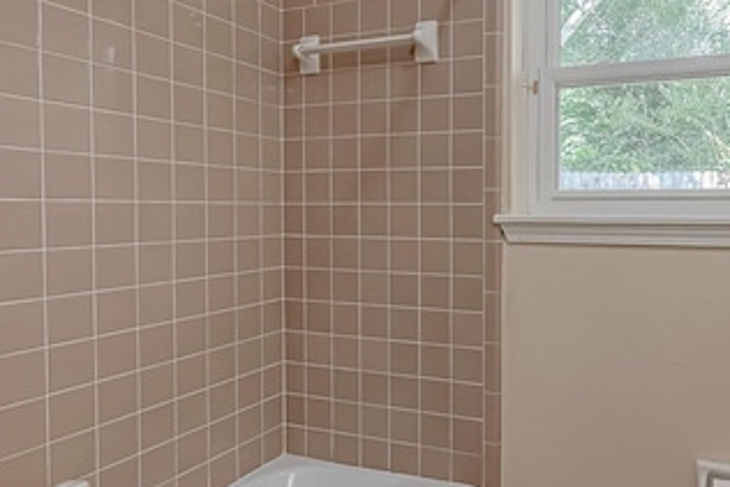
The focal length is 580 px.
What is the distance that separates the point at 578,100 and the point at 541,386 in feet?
2.83

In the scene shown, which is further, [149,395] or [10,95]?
[149,395]

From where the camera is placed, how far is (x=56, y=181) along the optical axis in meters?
1.49

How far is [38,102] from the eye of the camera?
144 centimetres

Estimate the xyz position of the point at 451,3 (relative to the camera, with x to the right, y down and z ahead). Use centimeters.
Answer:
(27, -72, 169)

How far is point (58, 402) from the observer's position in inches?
59.5

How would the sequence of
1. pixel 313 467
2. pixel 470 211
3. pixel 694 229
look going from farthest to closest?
pixel 313 467
pixel 470 211
pixel 694 229

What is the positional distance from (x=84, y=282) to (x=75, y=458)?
0.41m

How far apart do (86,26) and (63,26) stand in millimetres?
55

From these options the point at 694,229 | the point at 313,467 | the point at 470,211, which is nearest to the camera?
the point at 694,229

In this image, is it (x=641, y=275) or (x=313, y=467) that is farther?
(x=313, y=467)

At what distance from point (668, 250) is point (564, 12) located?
2.63 feet

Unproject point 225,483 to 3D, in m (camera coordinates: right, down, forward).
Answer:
(-0.39, 0.73, 1.93)

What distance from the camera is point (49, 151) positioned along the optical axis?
1.47m

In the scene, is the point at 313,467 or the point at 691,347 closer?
the point at 691,347

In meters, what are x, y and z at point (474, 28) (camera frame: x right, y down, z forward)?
(0.34, -0.64, 1.65)

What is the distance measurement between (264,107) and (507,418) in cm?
126

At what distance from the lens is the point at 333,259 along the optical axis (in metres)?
1.98

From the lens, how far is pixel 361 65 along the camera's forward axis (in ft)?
6.16

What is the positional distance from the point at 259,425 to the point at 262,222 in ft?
2.19

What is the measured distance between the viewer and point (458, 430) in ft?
5.80

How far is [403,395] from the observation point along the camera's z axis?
1.87 metres

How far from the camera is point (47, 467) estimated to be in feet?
4.92
